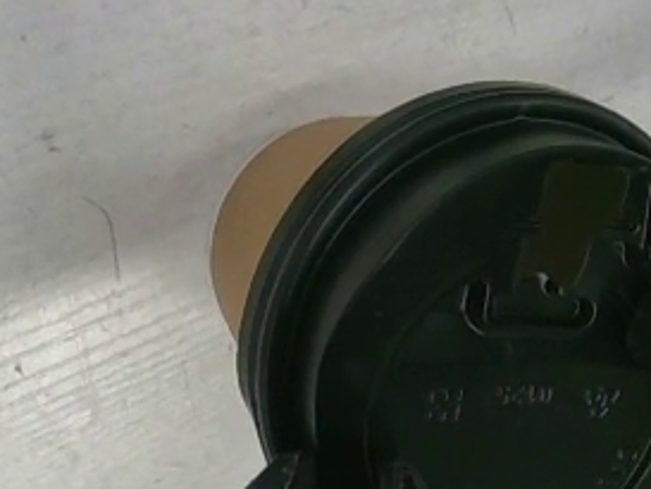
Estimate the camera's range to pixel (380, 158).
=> 146 mm
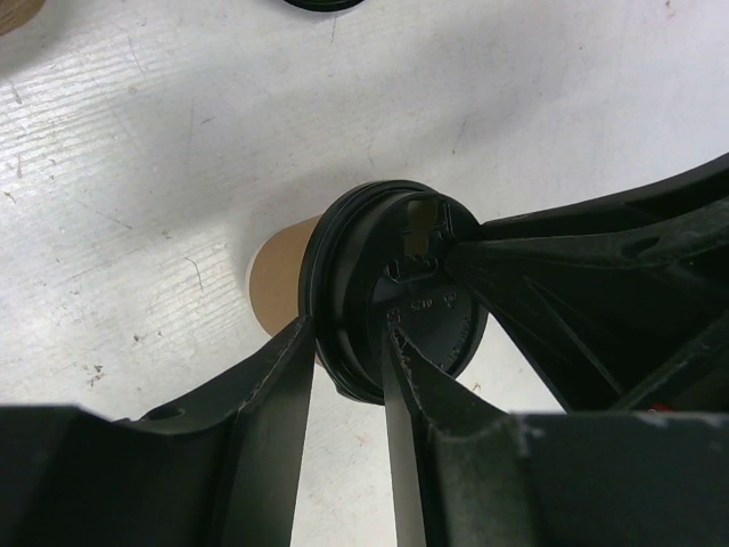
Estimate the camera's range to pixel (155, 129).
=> 206 mm
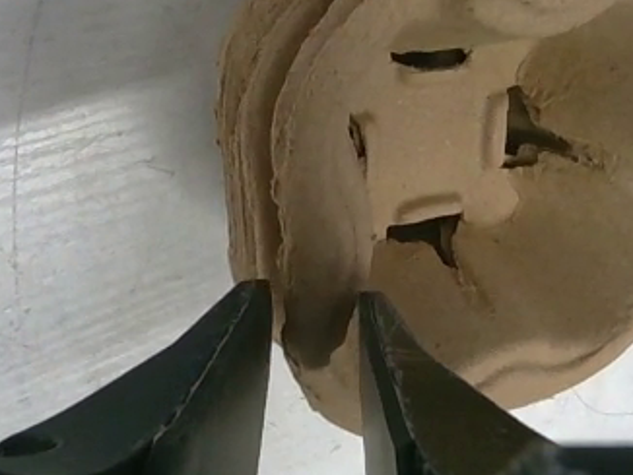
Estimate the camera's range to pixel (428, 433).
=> 79 mm
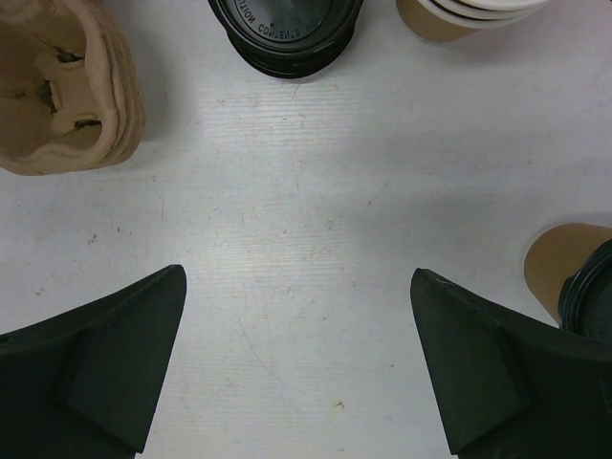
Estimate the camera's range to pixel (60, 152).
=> 230 mm
